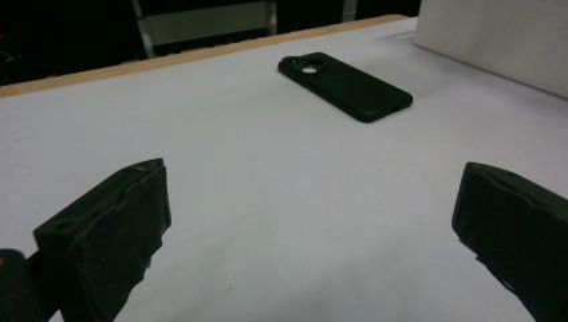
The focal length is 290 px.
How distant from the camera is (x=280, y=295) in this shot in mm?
152

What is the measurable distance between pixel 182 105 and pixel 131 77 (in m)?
0.108

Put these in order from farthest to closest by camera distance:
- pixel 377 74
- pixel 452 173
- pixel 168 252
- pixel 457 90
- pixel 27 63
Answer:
pixel 27 63 → pixel 377 74 → pixel 457 90 → pixel 452 173 → pixel 168 252

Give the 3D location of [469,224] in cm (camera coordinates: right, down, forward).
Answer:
(5.5, 1.9, 8.5)

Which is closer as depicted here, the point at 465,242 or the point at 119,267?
the point at 119,267

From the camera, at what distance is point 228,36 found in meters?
1.727

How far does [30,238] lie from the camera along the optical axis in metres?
0.175

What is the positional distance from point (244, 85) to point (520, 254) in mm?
312

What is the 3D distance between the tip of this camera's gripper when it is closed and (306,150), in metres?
0.137

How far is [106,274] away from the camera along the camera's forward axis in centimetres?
6.2

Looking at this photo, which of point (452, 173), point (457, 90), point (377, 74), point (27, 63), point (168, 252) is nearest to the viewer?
point (168, 252)

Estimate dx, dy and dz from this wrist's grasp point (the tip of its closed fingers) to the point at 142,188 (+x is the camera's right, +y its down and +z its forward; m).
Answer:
(-0.047, 0.001, -0.037)

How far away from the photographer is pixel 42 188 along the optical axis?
0.681ft

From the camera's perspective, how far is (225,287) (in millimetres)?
155

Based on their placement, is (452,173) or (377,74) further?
(377,74)

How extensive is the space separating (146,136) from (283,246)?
167mm

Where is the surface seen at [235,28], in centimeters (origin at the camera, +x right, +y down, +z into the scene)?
(-28.3, -78.1, 171.3)

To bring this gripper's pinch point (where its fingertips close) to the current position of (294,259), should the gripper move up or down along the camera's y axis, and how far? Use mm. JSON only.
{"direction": "down", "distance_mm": 51}

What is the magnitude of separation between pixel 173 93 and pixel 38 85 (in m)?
0.203

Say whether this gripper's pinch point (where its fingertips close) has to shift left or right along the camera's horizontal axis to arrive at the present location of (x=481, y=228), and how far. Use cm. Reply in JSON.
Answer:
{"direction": "right", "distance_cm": 4.5}

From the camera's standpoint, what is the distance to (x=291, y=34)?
1.829ft

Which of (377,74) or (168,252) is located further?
(377,74)

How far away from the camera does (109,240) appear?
0.063m

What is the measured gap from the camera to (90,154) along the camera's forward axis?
0.238m

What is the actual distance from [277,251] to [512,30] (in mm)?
383

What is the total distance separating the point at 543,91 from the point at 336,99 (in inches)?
10.09

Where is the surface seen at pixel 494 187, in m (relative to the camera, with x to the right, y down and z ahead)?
(0.056, 0.007, 0.076)
